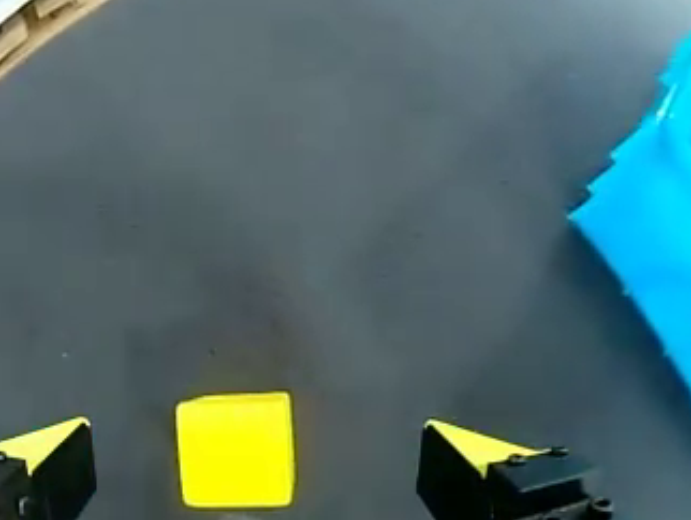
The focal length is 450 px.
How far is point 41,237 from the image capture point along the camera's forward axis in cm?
14.9

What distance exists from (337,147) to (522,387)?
4.40 inches

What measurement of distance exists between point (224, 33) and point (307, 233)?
3.90 inches

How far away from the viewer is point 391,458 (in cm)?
14.3

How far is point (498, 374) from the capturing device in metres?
0.152

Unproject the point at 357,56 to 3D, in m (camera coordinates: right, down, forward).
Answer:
(0.008, -0.084, 0.177)

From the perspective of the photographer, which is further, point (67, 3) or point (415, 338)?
point (67, 3)

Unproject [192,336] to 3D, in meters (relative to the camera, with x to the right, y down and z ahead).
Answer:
(-0.052, 0.026, 0.147)

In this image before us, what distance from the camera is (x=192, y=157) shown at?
0.161m

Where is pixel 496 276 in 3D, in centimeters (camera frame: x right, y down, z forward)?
(5.6, 0.6, 16.0)

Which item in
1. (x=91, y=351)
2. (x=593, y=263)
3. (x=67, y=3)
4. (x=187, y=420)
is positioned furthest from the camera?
(x=67, y=3)

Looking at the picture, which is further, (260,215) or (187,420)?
(260,215)

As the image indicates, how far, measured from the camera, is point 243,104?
0.168 metres

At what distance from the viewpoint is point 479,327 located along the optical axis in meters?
0.156

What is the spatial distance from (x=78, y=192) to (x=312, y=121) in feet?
0.318

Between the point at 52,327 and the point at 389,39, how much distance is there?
0.182 metres

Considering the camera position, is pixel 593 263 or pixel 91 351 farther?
pixel 593 263

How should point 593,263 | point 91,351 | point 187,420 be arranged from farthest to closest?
point 593,263 → point 91,351 → point 187,420

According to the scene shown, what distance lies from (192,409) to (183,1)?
18.0 cm

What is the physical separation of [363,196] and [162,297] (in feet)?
0.264

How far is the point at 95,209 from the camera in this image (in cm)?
15.4

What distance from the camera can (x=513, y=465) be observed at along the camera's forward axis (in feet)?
0.263

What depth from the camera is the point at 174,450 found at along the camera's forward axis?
13.7 cm
